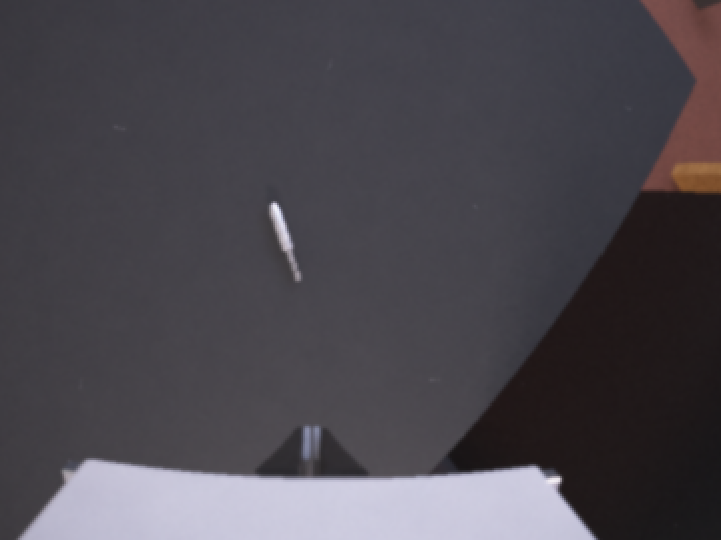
> Distance of the plug near x=284, y=237 from the lens?
A. 15.3 in B. 23.1 in C. 34.9 in
A
> which of the spot at x=593, y=298 and the spot at x=625, y=191 does the camera see from farther away
A. the spot at x=593, y=298 B. the spot at x=625, y=191
A
> Less than 30 in from the camera: is that where the spot at x=181, y=43 is?
A. No B. Yes
B
> In the actual world, the plug near x=284, y=237 is how far from the spot at x=181, y=43?
A. 13.3 in B. 7.8 in
B
> How far does the camera sit from the spot at x=225, y=328?
A. 9.9 in B. 15.7 in
B
> Quick one: depth of the spot at x=478, y=366?
A. 1.8 in B. 4.0 in C. 18.1 in D. 8.5 in
C
> I want to know how far the spot at x=585, y=199 is from the camera.
A. 6.8 in B. 11.1 in C. 29.4 in D. 18.1 in
D
